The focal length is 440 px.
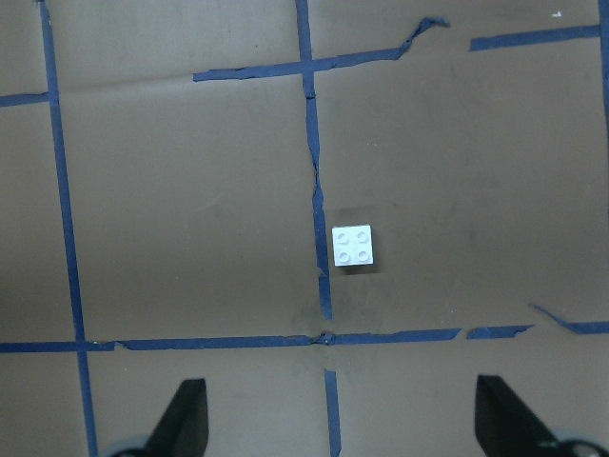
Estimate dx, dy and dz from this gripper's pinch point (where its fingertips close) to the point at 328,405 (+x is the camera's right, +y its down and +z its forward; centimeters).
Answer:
(0.6, 10.1, 23.5)

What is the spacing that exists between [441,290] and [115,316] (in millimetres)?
301

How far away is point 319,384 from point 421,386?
0.089 meters

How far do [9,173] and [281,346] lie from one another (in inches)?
12.20

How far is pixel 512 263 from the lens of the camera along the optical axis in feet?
1.197

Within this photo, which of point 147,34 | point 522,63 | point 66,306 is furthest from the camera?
point 66,306

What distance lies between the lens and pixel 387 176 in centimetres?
37.4

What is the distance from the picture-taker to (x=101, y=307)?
41.9cm

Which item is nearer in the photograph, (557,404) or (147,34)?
(557,404)

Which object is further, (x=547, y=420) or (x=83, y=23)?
(x=83, y=23)

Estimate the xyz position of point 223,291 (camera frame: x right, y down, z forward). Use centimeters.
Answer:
(-7.9, 6.0, 40.1)

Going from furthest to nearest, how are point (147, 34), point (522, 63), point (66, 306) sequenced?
point (66, 306) → point (147, 34) → point (522, 63)

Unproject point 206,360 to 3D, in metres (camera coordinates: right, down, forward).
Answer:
(-0.096, 0.125, 0.408)

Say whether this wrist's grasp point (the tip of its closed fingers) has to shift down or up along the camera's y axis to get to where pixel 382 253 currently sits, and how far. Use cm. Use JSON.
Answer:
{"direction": "up", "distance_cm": 3.6}

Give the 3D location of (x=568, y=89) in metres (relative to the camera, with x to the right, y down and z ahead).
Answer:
(0.206, -0.108, 0.350)

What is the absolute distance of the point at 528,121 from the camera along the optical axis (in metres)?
0.356

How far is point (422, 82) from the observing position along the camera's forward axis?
0.365m

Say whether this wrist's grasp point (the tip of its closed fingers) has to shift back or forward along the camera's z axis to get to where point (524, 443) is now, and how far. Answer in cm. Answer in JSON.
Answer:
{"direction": "back", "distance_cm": 4.6}

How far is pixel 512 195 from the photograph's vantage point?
0.361 meters

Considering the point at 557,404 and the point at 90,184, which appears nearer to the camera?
the point at 557,404

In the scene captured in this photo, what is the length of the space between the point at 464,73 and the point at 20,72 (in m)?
0.406

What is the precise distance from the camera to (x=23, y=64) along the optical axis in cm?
41.4

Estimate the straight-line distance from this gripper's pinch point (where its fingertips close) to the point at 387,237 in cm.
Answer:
23.0

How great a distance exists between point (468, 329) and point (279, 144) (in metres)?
0.228

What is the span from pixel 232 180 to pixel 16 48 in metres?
0.246

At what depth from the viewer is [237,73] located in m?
0.386

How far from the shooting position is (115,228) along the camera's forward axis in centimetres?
41.1
